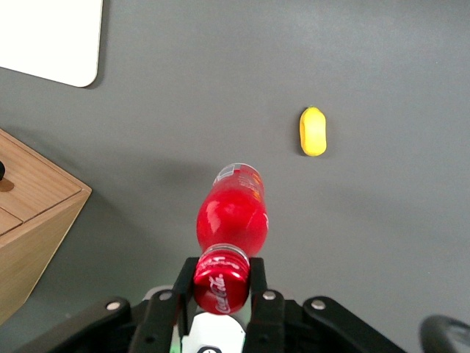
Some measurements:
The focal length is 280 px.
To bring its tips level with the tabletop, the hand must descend 39.7 centimeters.
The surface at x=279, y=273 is 0.0 centimeters above the tabletop.
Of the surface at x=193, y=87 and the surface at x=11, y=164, the surface at x=193, y=87 is lower.
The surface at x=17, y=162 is 6.2 centimeters above the tabletop.
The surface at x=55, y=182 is 4.9 centimeters above the tabletop.
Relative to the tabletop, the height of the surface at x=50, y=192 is 7.6 centimeters.
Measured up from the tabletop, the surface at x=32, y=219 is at 15.1 centimeters.
